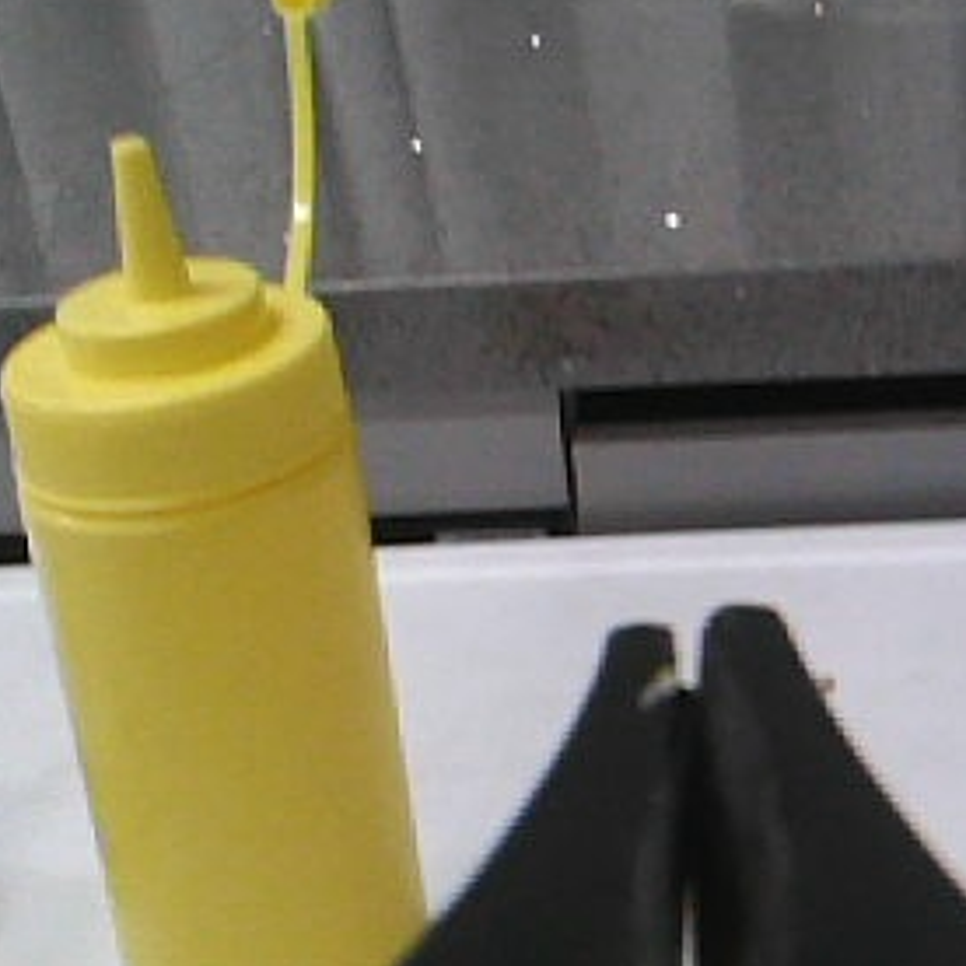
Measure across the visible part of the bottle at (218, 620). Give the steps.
Physical span ≈ 5.9 cm
Edge pixels: (60, 655), (375, 587)
Apparent span = √((375 - 60)² + (655 - 587)²) = 322 px
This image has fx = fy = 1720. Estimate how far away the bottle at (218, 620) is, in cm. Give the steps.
Depth = focal length × physical span / apparent span = 1720 × 5.9 / 322 = 31.5 cm
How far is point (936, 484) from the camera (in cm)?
58.7
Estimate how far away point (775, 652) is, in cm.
10.6
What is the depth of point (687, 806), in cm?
8.9
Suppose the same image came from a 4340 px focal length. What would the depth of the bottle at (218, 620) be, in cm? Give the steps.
Depth = focal length × physical span / apparent span = 4340 × 5.9 / 322 = 79.5 cm
